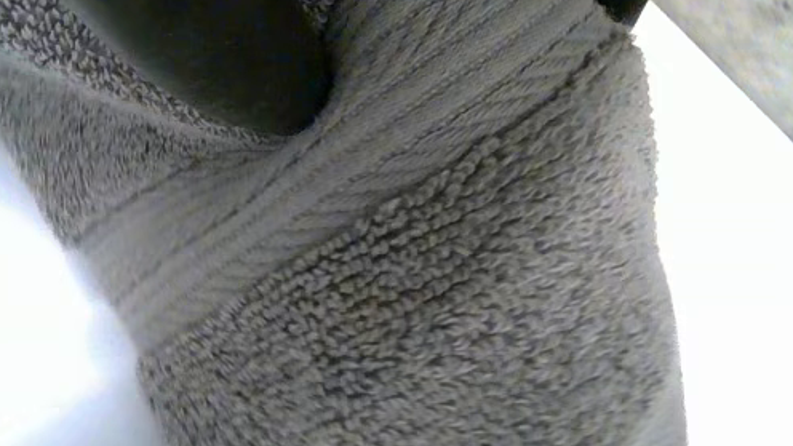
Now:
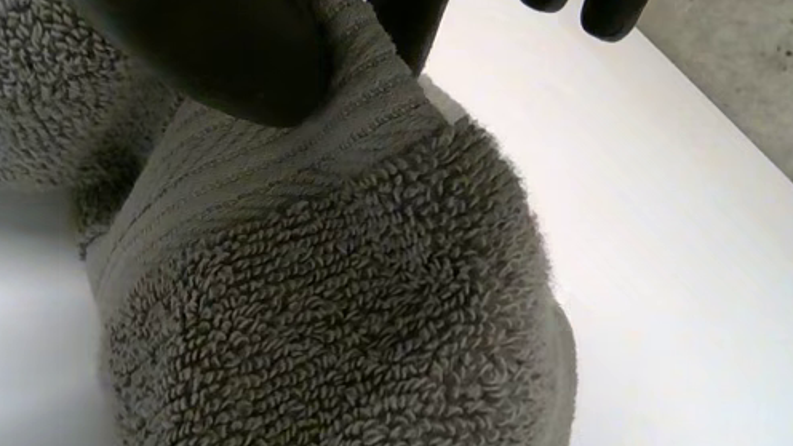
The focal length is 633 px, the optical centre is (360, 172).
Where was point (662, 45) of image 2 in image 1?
[659, 1]
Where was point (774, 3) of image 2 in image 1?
out of view
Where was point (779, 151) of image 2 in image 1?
[775, 106]
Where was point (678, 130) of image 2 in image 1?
[667, 84]
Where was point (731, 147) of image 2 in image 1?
[724, 103]
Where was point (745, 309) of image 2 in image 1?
[719, 257]
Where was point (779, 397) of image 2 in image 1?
[745, 341]
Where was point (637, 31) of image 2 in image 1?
out of view
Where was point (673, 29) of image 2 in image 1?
out of view
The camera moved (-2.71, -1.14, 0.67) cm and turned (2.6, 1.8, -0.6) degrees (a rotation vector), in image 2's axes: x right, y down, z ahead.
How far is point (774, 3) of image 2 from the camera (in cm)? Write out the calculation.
Match in image 1: out of view, so can't triangulate
Depth by eye: about 58.5 cm
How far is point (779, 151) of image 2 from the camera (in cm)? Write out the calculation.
Match in image 1: (775, 106)
Lens distortion: small
Without the rotation = (775, 106) rotated by (-2.6, -1.8, 0.6) degrees = (746, 140)
Shift in x = 746 - 779 = -33 px
Pixels from centre = 746 - 360 = 386 px
Depth = (focal length * move right - pixels from centre * move ahead) / shift = (633 * (-2.71) - 386 * 0.67) / (-33) = (-1715.43 - 258.62) / (-33) = -1974.05 / (-33) = 59.8 cm
